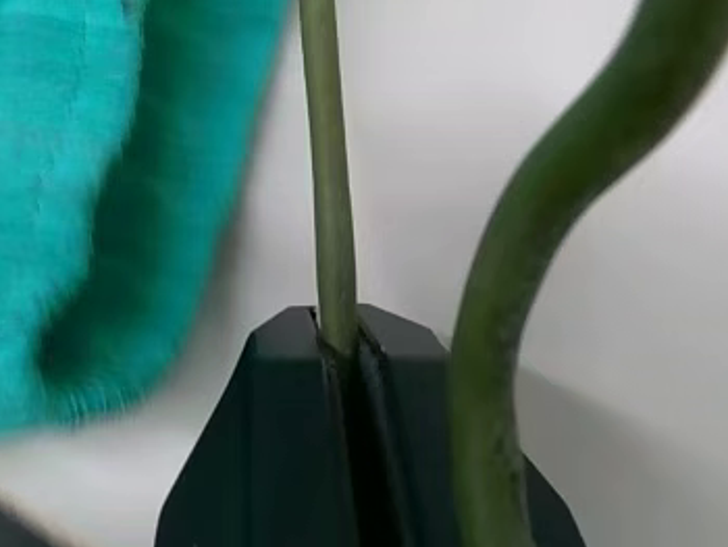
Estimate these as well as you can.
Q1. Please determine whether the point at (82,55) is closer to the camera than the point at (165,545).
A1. No.

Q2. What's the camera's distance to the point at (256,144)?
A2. Roughly 10.8 centimetres.

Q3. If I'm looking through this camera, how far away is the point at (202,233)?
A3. Roughly 10.3 centimetres.

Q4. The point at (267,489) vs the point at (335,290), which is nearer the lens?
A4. The point at (267,489).

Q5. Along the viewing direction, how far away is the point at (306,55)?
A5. Roughly 8.3 centimetres.

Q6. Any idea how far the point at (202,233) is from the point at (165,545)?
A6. Roughly 4.9 centimetres.

